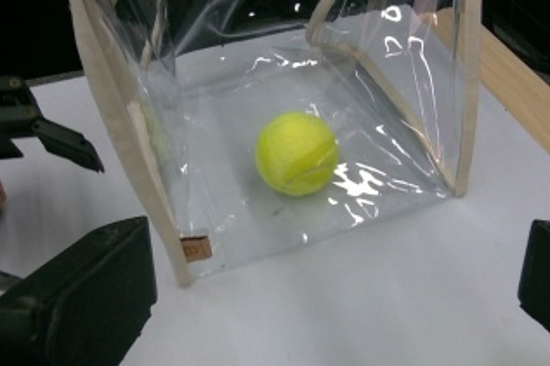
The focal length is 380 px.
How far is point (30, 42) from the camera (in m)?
1.07
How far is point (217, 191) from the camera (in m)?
0.33
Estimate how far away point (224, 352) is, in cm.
25.7
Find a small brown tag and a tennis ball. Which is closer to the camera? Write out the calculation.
Small brown tag: at (196, 245), depth: about 24.3 cm
Tennis ball: at (295, 153), depth: about 27.6 cm
Depths: 24.3 < 27.6
Closer to the camera: small brown tag
